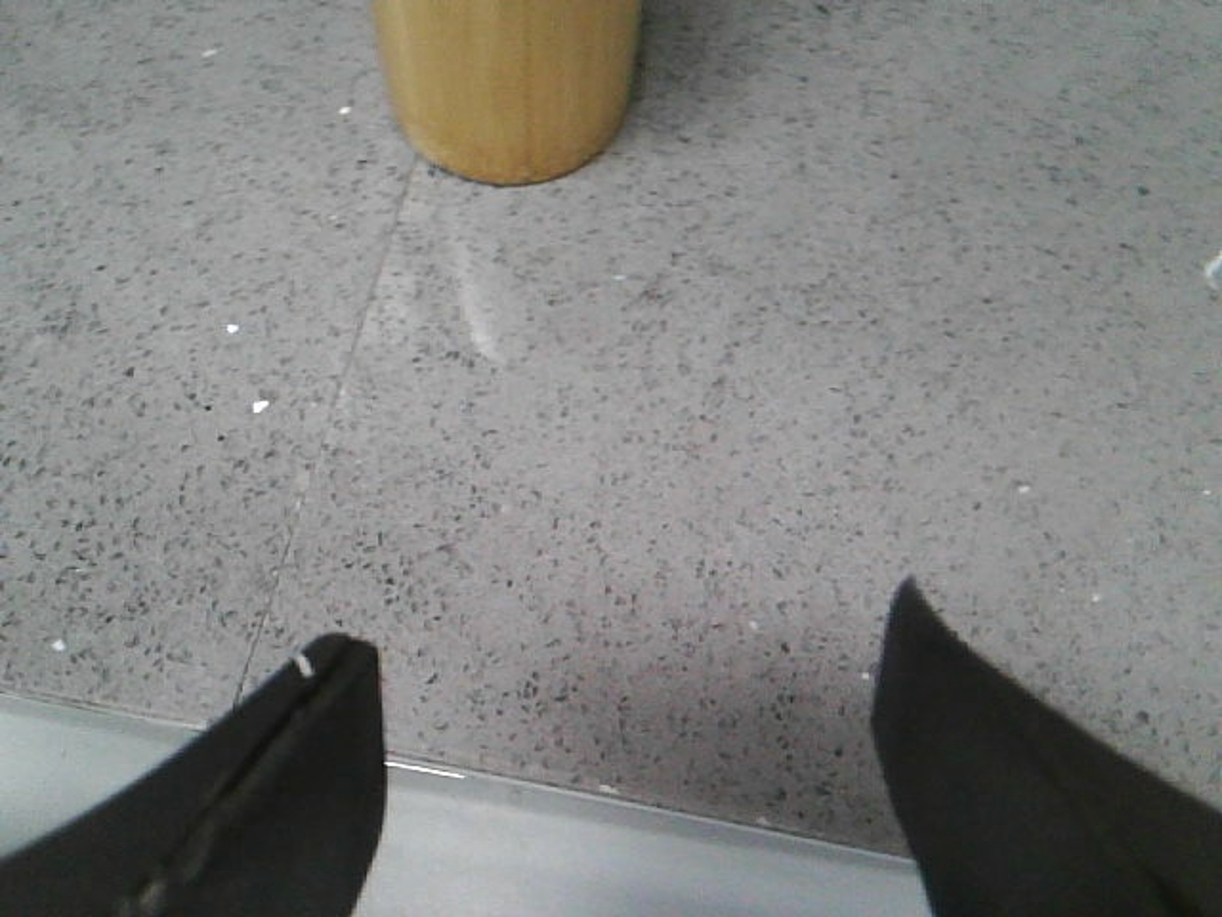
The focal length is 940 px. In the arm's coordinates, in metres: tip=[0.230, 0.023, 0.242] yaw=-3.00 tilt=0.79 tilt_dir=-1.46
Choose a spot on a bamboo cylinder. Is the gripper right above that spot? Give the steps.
Bamboo cylinder: at (506, 86)
Spot straight below the gripper: (615, 785)
Gap right in the picture ≈ -0.029 m
Gap up in the picture ≈ 0.181 m
Picture right, in the arm's axes = (cos(yaw), sin(yaw)) = (cos(-3.00), sin(-3.00)) = (-0.990, -0.141)
Picture up, in the arm's axes = (-sin(yaw), cos(yaw)) = (0.141, -0.990)
Move = gap right × picture right + gap up × picture up = -0.029 × (-0.990, -0.141) + 0.181 × (0.141, -0.990) = (0.054, -0.175) m
New position = tip + move = (0.230, 0.023) + (0.054, -0.175) = (0.284, -0.152) m
Distance to move = √(0.054² + (-0.175)²) = 0.183 m
Lined up (within 0.02 m)? 0.183 ≥ 0.02, so no
